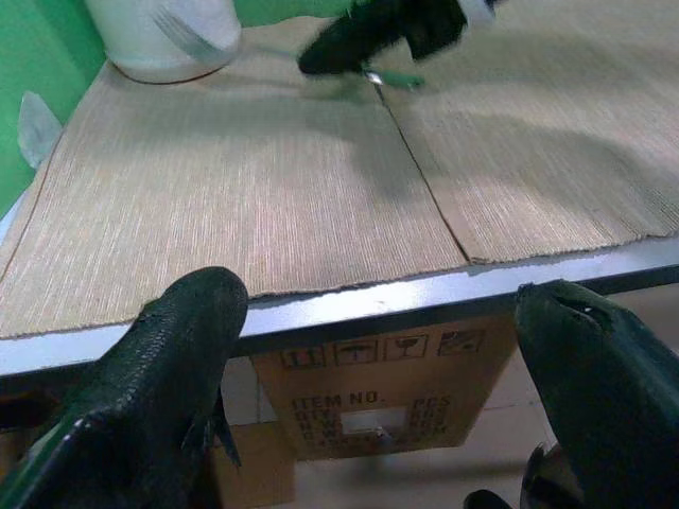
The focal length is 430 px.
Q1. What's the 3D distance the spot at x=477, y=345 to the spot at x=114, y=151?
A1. About 401 mm

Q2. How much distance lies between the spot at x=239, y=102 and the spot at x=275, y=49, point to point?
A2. About 78 mm

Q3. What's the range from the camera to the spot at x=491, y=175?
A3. About 252 mm

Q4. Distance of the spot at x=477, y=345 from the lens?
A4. About 485 mm

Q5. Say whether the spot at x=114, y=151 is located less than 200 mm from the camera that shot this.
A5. No

